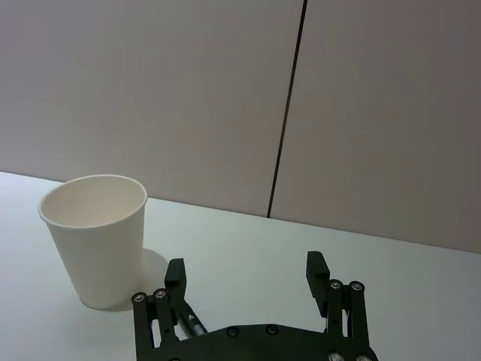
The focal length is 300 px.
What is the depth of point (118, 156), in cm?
45.5
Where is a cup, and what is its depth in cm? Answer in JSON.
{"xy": [92, 214], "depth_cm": 30.4}
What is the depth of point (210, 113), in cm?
39.3
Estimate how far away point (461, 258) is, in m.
0.397
